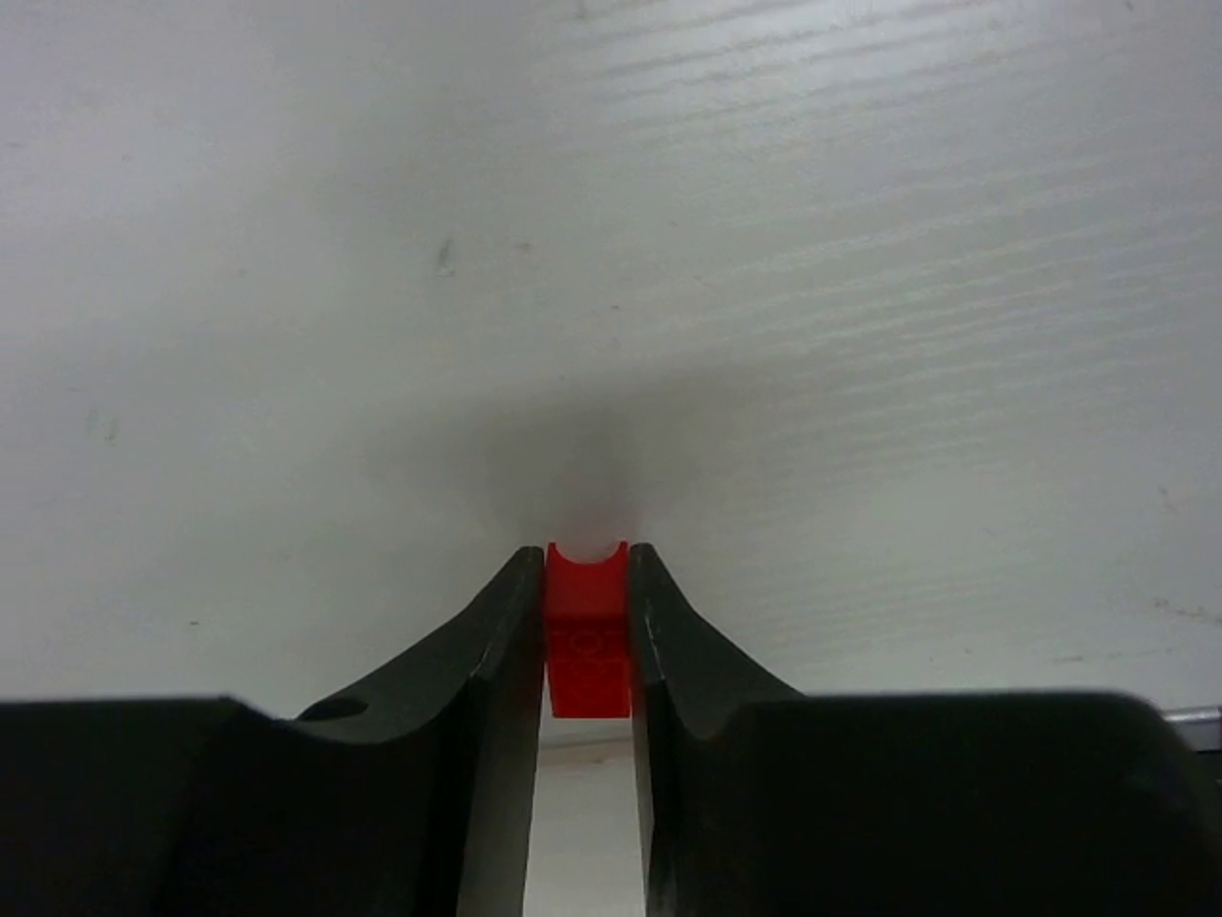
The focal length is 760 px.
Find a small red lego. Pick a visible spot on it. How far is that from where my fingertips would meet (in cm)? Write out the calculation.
Where the fingertips would meet: pixel (588, 561), depth ~ 14.9 cm
Small red lego: pixel (589, 619), depth ~ 13.1 cm
Forward = object depth - fingertip depth = 13.1 - 14.9 = -1.8 cm
Right of the fingertips ~ 0.1 cm
Down from the fingertips ~ 0.8 cm
Straight-line distance = sqrt(forward**2 + right**2 + down**2) = sqrt((-1.8)**2 + 0.1**2 + 0.8**2) = 2.0 cm
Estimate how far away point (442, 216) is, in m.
0.145
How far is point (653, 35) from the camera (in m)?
0.133
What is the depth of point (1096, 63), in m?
0.128
